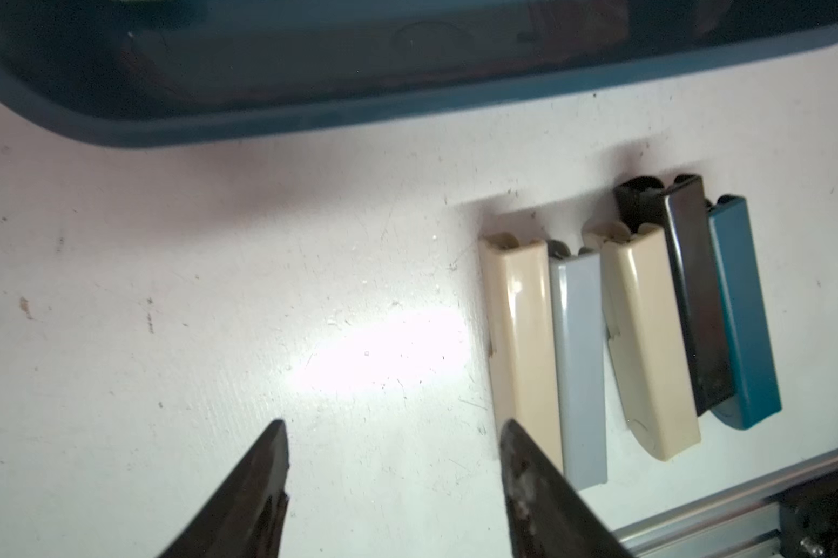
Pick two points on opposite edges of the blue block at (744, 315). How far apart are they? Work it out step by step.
Real size ≈ 13.4 cm
Opposite edges: (742, 197), (747, 428)
Size in the image = √((747 - 742)² + (428 - 197)²) = 231 px
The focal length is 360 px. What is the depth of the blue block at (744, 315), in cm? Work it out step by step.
Depth = focal length × real size / size in the image = 360 × 13.4 / 231 = 20.9 cm
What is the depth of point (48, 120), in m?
0.104
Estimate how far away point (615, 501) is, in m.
0.249
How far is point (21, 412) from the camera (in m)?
0.182
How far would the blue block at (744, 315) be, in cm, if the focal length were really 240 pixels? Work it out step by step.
Depth = focal length × real size / size in the image = 240 × 13.4 / 231 = 13.9 cm
